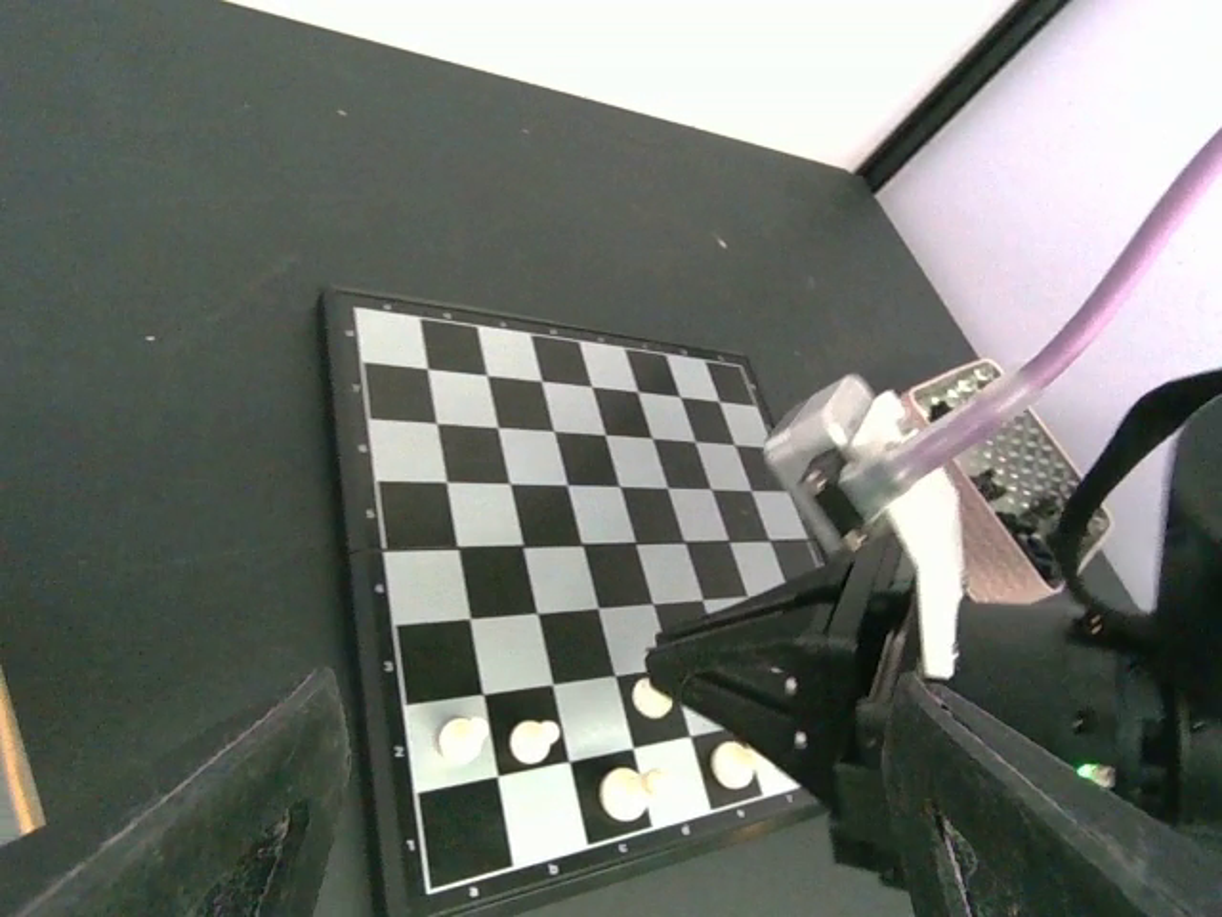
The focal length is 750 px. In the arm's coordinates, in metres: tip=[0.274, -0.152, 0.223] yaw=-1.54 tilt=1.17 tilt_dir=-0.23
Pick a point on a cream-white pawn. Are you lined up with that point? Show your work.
Cream-white pawn: at (461, 740)
Going straight down, the gripper lands at: (286, 901)
Gap right in the picture ≈ 0.045 m
Gap up in the picture ≈ 0.055 m
Picture right, in the arm's axes = (cos(yaw), sin(yaw)) = (cos(-1.54), sin(-1.54)) = (0.031, -1.000)
Picture up, in the arm's axes = (-sin(yaw), cos(yaw)) = (1.000, 0.031)
Move = gap right × picture right + gap up × picture up = 0.045 × (0.031, -1.000) + 0.055 × (1.000, 0.031) = (0.056, -0.043) m
Target = tip + move = (0.274, -0.152) + (0.056, -0.043) = (0.330, -0.195) m
Distance to move = √(0.056² + (-0.043)²) = 0.071 m
Lined up (within 0.02 m)? 0.071 ≥ 0.02, so no
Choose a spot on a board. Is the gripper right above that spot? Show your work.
Board: at (562, 495)
Going straight down, the gripper lands at: (286, 901)
Gap right in the picture ≈ 0.080 m
Gap up in the picture ≈ 0.179 m
Picture right, in the arm's axes = (cos(yaw), sin(yaw)) = (cos(-1.54), sin(-1.54)) = (0.031, -1.000)
Picture up, in the arm's axes = (-sin(yaw), cos(yaw)) = (1.000, 0.031)
Move = gap right × picture right + gap up × picture up = 0.080 × (0.031, -1.000) + 0.179 × (1.000, 0.031) = (0.181, -0.074) m
Target = tip + move = (0.274, -0.152) + (0.181, -0.074) = (0.455, -0.226) m
Distance to move = √(0.181² + (-0.074)²) = 0.196 m
Lined up (within 0.02 m)? 0.196 ≥ 0.02, so no
